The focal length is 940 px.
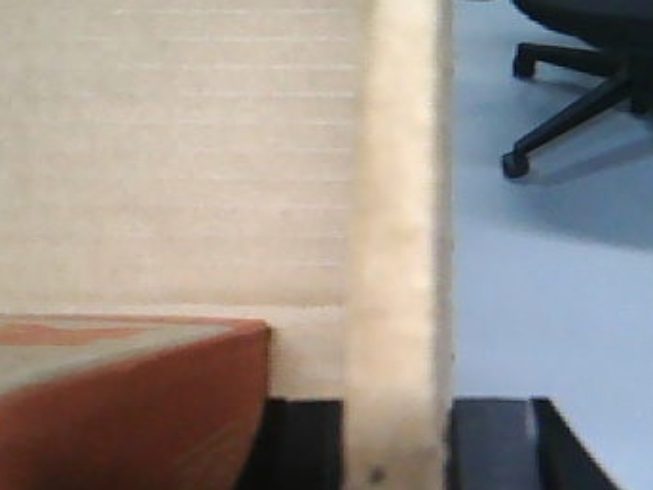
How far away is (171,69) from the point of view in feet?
0.910

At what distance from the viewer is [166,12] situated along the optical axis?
280 millimetres

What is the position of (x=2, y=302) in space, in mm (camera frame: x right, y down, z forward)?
(-92, 16, 278)

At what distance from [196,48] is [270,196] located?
0.049 meters

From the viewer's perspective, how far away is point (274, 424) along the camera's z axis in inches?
3.91

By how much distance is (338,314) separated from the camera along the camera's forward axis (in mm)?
268

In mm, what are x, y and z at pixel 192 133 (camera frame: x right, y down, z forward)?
(-38, -32, 275)

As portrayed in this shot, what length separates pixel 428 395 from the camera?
8.5cm

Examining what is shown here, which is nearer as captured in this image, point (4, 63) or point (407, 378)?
point (407, 378)

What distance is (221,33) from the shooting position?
10.84 inches

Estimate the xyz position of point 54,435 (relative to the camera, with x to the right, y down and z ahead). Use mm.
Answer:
(-44, 31, 160)

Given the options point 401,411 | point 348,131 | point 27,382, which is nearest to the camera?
point 401,411

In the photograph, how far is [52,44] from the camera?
0.284 meters

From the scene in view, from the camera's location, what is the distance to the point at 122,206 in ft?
0.915

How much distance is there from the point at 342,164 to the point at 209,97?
4.4 cm

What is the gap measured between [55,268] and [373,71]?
0.668 ft

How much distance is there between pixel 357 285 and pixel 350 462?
0.054ft

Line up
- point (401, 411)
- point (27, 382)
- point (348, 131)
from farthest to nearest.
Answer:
point (348, 131)
point (27, 382)
point (401, 411)

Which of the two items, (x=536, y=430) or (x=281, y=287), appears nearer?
(x=536, y=430)

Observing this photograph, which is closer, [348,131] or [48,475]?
[48,475]

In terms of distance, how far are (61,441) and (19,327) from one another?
0.276ft

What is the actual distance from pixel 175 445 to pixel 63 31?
0.445 feet

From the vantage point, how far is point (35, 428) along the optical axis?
0.154 m
